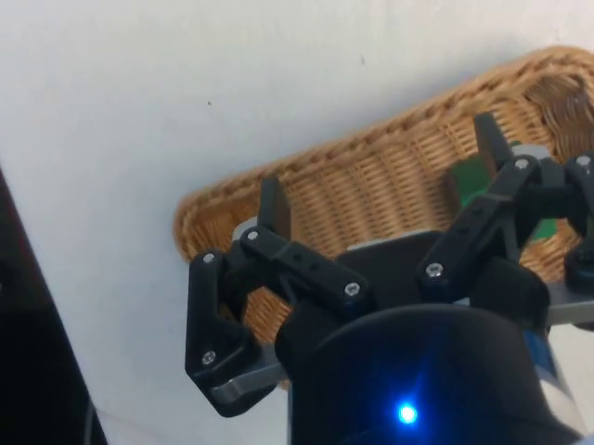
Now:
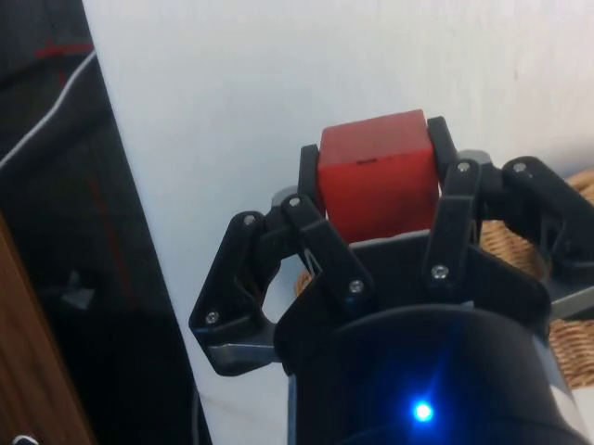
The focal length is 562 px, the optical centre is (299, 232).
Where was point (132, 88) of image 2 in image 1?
out of view
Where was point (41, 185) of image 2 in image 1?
out of view
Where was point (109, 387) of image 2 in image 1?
[17, 392]
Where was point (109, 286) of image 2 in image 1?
[17, 281]
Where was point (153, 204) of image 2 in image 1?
[4, 137]
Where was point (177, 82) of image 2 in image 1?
out of view
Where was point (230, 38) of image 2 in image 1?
out of view
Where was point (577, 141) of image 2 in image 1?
[492, 46]
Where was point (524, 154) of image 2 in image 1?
[435, 63]
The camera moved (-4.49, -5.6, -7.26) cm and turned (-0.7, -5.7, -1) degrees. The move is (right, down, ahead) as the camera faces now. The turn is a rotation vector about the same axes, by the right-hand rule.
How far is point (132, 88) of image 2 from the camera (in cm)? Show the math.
Same point in image 1: out of view, so can't triangulate
Estimated depth ≈ 47.4 cm
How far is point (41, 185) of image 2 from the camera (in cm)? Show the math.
Same point in image 1: out of view, so can't triangulate
Estimated depth ≈ 147.0 cm
